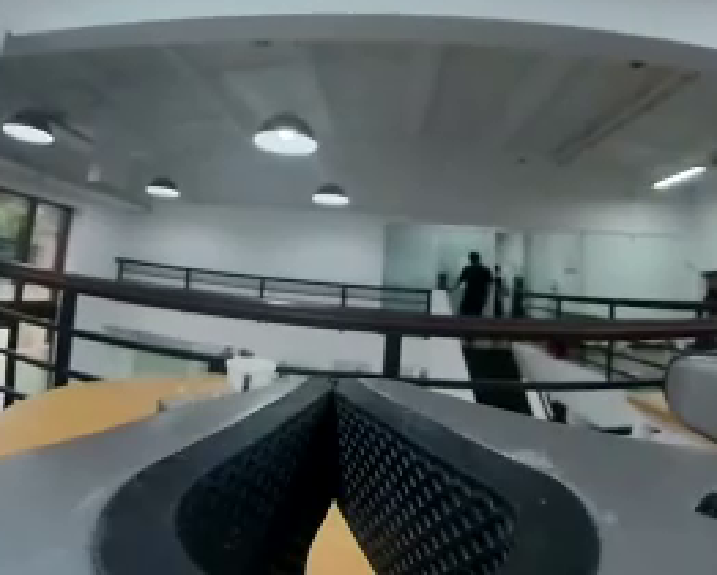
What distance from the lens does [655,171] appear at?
6.40m

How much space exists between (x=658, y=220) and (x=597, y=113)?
3119 millimetres

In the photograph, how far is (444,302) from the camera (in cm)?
678.1

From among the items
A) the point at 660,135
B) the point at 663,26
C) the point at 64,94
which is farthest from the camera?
the point at 660,135

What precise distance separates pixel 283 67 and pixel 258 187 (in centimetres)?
267.1

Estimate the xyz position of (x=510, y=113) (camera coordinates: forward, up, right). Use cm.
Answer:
(507.3, 223.3, 207.6)

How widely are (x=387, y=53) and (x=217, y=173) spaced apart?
3.74m

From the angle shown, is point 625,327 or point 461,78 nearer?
point 625,327

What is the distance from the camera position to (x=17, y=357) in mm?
1569

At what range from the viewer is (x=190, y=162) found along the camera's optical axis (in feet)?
20.79

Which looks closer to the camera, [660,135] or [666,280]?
[660,135]

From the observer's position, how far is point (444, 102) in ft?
16.11

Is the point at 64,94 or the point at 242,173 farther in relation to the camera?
the point at 242,173

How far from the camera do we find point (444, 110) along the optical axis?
202.04 inches

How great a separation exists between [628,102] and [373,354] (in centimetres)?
508.9

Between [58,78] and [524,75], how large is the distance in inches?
222.97

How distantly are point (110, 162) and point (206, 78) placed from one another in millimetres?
1608

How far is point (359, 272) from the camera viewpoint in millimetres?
6800

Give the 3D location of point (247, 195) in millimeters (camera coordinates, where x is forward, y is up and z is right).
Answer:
(6485, 1452, -1803)

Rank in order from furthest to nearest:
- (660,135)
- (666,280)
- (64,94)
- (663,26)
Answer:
1. (666,280)
2. (660,135)
3. (64,94)
4. (663,26)

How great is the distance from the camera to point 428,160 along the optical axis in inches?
256.85

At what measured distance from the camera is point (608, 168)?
6556 mm

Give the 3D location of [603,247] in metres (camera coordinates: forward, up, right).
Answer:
(6.798, 0.530, 4.263)
